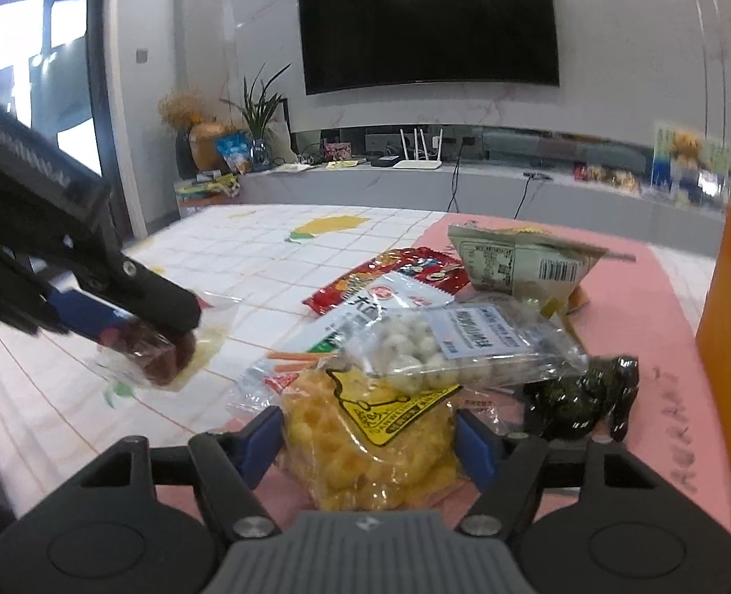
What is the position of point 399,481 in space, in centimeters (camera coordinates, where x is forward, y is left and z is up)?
(11.0, -1.1, -5.7)

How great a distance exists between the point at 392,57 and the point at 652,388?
5.644 feet

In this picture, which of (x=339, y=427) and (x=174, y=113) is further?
(x=174, y=113)

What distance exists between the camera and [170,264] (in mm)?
452

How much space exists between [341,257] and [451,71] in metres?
1.41

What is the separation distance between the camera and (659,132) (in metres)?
1.15

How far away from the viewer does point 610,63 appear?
1135 mm

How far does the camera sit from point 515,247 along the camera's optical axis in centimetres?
23.4

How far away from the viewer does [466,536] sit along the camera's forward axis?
5.0cm

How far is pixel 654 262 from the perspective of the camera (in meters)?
0.35

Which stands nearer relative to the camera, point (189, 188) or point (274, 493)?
point (274, 493)

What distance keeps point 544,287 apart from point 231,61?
7.895ft

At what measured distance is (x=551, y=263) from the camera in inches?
8.95

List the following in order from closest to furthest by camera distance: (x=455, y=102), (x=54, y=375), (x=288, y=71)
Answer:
(x=54, y=375) → (x=455, y=102) → (x=288, y=71)

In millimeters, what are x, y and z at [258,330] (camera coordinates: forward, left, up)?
(290, 82, -25)

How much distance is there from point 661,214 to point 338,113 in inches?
61.18

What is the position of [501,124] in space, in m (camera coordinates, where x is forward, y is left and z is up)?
(1.504, -0.587, 0.762)

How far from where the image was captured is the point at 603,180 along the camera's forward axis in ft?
4.32

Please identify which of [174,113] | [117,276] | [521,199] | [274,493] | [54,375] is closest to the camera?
[117,276]

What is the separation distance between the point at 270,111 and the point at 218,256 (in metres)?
1.76

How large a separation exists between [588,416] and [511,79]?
1.56 metres

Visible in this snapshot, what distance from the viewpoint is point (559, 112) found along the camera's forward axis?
4.445ft
